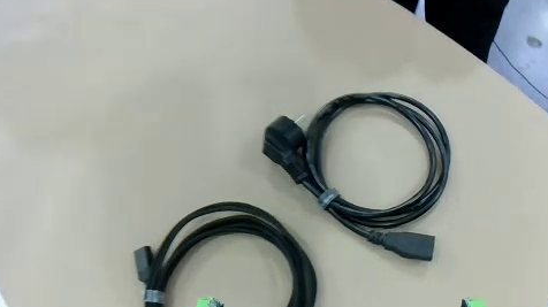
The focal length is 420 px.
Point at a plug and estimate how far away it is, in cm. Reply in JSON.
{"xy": [283, 135], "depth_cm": 38.9}
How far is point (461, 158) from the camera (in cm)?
42.1
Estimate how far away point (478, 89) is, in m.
0.458
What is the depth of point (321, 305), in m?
0.362
